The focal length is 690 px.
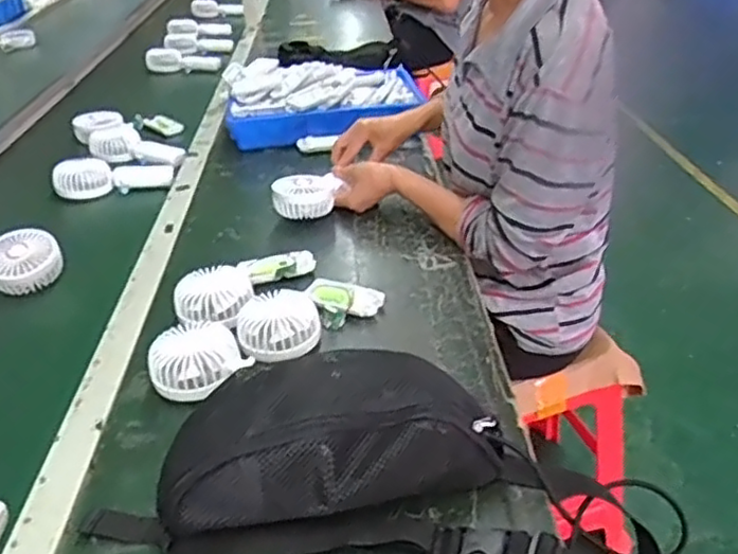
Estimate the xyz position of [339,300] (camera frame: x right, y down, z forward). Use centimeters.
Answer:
(-3.4, 2.7, 80.6)

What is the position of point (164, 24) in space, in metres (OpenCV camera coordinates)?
(-0.577, -0.716, 2.009)

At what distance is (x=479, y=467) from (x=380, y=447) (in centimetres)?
9.0

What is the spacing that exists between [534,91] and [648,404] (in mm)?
1165

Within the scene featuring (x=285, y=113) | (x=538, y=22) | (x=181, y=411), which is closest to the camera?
(x=181, y=411)

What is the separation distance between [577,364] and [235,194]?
0.599 meters

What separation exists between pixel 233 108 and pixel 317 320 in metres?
0.632

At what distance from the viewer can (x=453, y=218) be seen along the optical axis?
0.908 m

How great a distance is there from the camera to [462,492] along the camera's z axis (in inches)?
22.71

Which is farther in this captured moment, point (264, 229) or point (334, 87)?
point (334, 87)

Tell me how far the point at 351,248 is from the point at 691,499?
0.936 meters

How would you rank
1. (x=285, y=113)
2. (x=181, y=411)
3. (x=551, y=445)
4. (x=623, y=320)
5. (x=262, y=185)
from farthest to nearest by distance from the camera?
1. (x=623, y=320)
2. (x=551, y=445)
3. (x=285, y=113)
4. (x=262, y=185)
5. (x=181, y=411)

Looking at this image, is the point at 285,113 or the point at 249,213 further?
the point at 285,113

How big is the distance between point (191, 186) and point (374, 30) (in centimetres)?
134.7

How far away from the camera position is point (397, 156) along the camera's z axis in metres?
1.241

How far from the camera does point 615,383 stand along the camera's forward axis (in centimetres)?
106.9

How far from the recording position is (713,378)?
1.672m

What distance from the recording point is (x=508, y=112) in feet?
2.644

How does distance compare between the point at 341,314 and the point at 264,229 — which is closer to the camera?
the point at 341,314

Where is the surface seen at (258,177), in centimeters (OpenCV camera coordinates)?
(-17.8, -16.2, 114.0)

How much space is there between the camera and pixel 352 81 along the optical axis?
128.4 cm

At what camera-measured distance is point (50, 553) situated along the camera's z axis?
1.846ft

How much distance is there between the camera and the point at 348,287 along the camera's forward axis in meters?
0.819
